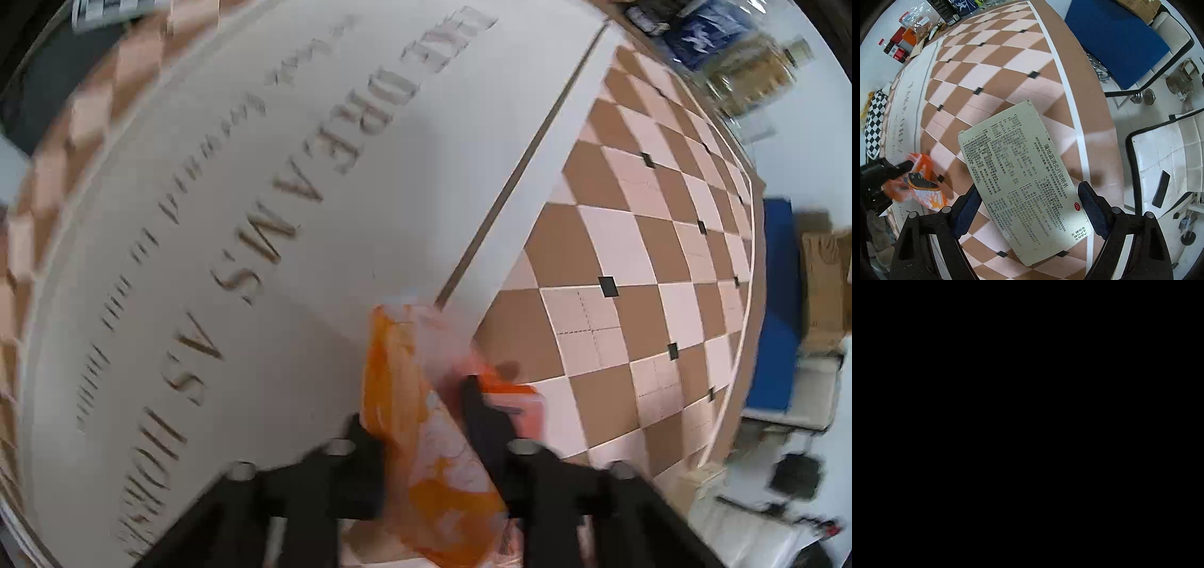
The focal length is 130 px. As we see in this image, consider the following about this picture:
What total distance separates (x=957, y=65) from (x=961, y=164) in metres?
0.180

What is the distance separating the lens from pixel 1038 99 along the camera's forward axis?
14.7 cm

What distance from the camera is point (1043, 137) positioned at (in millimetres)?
100

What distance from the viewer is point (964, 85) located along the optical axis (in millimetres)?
173

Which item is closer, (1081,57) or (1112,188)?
(1112,188)

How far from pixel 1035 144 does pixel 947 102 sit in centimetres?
17.2

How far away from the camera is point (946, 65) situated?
19.2 cm

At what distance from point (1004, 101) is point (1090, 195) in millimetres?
137

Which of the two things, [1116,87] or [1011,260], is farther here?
[1116,87]

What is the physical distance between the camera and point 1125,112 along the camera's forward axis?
804 mm

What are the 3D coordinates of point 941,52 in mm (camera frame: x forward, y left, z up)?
(210, 221, 235)

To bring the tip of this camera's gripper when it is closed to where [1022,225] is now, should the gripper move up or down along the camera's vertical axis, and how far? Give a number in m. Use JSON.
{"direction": "down", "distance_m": 0.023}

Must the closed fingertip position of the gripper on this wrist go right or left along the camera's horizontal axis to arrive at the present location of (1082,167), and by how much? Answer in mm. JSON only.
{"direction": "right", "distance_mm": 54}

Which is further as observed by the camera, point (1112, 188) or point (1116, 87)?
point (1116, 87)

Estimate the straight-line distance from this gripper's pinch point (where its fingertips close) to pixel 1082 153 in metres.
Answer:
0.061

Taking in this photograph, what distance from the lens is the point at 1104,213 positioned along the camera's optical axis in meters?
0.066

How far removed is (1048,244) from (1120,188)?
9.9cm

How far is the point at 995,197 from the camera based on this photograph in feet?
0.300

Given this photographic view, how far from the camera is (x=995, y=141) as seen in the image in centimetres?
9.8

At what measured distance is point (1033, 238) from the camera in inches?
3.38

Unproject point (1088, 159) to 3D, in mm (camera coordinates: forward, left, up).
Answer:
(130, -61, -13)

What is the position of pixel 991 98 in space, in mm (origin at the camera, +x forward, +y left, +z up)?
(159, 51, 63)

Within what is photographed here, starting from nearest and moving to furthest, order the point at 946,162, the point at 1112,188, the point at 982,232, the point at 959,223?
1. the point at 959,223
2. the point at 1112,188
3. the point at 982,232
4. the point at 946,162

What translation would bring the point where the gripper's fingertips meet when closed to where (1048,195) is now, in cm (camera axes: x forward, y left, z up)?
(-3.7, -1.2, 0.1)

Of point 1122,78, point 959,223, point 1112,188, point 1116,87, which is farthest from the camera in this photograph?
point 1116,87

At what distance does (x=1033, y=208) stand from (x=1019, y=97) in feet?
0.400

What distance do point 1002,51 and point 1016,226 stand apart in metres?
0.227
